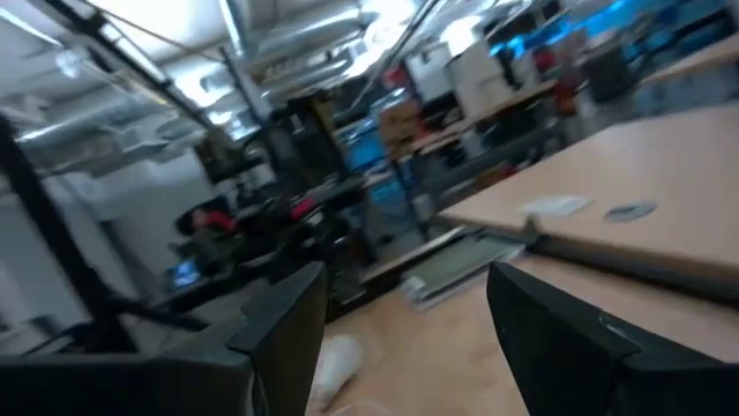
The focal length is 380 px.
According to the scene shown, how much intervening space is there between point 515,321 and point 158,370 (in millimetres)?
75

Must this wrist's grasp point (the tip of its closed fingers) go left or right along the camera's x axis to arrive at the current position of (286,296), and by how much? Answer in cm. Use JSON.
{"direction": "left", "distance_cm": 2.9}

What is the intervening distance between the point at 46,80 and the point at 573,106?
6040 millimetres

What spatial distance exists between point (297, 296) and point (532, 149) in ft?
11.245

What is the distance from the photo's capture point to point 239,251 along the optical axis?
582 mm

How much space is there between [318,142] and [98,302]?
0.962m

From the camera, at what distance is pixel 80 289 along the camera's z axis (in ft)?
2.085

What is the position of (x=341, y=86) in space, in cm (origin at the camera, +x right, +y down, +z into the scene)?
(-48.1, -184.4, 556.3)

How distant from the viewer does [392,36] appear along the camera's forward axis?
557.0 cm

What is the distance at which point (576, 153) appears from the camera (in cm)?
123.1

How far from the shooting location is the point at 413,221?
10.619ft

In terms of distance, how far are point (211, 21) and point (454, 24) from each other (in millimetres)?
3469

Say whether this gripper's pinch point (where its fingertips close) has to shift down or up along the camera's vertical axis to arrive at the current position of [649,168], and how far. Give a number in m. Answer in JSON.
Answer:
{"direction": "up", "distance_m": 0.110}

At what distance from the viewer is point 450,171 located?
2921 mm

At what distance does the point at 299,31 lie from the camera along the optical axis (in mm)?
4669

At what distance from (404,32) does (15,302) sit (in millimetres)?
5390

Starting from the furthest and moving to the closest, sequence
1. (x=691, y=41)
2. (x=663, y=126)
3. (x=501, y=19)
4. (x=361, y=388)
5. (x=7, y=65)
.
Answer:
1. (x=501, y=19)
2. (x=7, y=65)
3. (x=691, y=41)
4. (x=663, y=126)
5. (x=361, y=388)

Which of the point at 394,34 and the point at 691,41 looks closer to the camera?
the point at 691,41

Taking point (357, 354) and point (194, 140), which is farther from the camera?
point (194, 140)

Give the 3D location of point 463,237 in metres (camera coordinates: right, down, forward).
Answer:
(0.198, 0.059, 0.828)

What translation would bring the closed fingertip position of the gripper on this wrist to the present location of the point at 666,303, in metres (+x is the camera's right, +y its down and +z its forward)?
(0.296, 0.079, 0.280)

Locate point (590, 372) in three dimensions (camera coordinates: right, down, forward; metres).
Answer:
(0.036, 0.027, 0.062)

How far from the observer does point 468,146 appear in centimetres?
437.6

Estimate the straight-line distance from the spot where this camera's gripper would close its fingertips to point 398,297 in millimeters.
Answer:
624

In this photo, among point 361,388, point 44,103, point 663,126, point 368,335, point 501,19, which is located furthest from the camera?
point 501,19

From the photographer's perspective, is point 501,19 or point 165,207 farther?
point 501,19

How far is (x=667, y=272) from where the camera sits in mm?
423
